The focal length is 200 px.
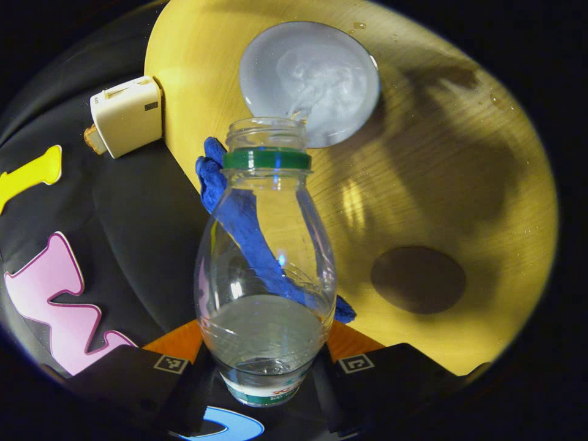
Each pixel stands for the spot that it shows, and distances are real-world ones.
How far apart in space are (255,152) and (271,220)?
0.030 metres

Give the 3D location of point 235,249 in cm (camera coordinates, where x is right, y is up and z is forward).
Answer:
(-2.1, -1.2, 6.9)

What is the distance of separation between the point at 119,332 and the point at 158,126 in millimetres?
531

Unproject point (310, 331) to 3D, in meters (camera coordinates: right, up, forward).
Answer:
(0.010, -0.056, 0.076)

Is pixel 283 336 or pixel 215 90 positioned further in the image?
pixel 215 90

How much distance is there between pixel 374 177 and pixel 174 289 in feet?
1.143

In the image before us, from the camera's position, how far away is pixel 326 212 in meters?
0.199

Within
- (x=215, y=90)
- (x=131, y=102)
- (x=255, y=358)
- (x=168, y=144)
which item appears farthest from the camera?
(x=168, y=144)

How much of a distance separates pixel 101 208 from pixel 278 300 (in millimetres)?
397

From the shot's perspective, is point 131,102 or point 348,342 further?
point 131,102

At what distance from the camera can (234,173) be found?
7.3 cm

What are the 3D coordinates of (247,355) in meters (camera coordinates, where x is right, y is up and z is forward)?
(-0.017, -0.069, 0.066)

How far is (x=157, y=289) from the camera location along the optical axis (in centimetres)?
25.7

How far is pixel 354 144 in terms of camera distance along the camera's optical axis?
0.136 m

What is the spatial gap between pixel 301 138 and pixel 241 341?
10.4cm

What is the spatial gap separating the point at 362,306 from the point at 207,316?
0.803 feet

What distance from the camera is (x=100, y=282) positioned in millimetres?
194

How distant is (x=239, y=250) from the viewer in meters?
0.069

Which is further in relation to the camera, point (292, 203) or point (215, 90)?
point (215, 90)

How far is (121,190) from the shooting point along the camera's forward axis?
10.83 inches

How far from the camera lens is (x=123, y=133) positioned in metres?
0.281

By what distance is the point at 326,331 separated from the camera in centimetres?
8.5

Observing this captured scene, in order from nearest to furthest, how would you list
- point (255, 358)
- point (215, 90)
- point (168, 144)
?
point (255, 358) → point (215, 90) → point (168, 144)
